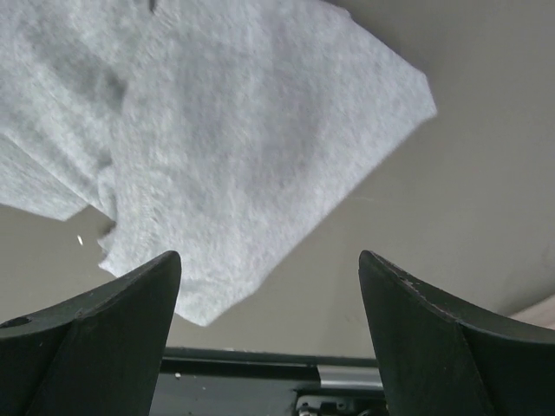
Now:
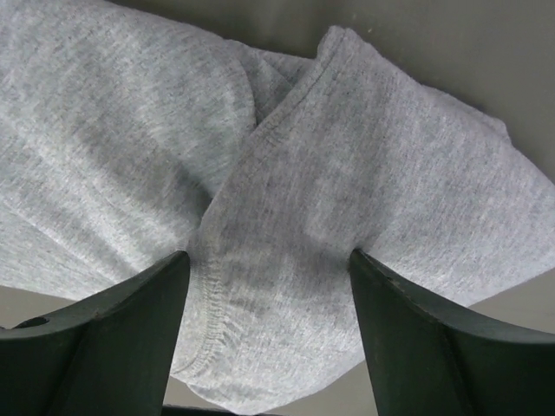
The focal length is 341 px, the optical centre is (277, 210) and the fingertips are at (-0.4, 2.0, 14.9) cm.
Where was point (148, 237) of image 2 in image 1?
[91, 137]
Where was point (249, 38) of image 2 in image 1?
out of view
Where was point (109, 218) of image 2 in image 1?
[55, 115]
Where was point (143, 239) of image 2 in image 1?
[87, 139]
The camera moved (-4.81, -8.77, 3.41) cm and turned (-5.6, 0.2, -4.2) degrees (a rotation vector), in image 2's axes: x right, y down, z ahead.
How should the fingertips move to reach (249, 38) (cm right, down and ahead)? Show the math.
Same point in image 1: out of view, so can't triangulate
Depth ≈ 13.3 cm
Right of the camera = (x - centre x) * depth / focal length = (249 - 277) * 13.3 / 341 = -1.1 cm
Down from the camera = (y - centre y) * depth / focal length = (38 - 210) * 13.3 / 341 = -6.7 cm
Offset = (right, down, depth) - fingertips = (-1.1, -6.7, 13.3) - (-0.4, 2.0, 14.9) = (-0.7, -8.7, -1.6) cm
Would closing now pinch that exact spot? no
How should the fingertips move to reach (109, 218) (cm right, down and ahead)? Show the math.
Same point in image 1: (55, 115)
Lens distortion: small
Without the rotation = (55, 115) rotated by (5.6, -0.2, 4.2) degrees = (54, 61)
Disparity in y = 61 - 218 = -157 px
Pixels from centre = 61 - 210 = -149 px
Depth = (focal length * move down - pixels from centre * move ahead) / disparity = (341 * (-8.77) - (-149) * 3.41) / (-157) = (-2990.57 - (-508.09)) / (-157) = -2482.48 / (-157) = 15.8 cm
Right of the camera = (x - centre x) * depth / focal length = (109 - 277) * 15.8 / 341 = -7.8 cm
Down from the camera = (y - centre y) * depth / focal length = (218 - 210) * 15.8 / 341 = 0.4 cm
Offset = (right, down, depth) - fingertips = (-7.8, 0.4, 15.8) - (-0.4, 2.0, 14.9) = (-7.4, -1.6, 0.9) cm
Would closing now pinch that exact spot? no
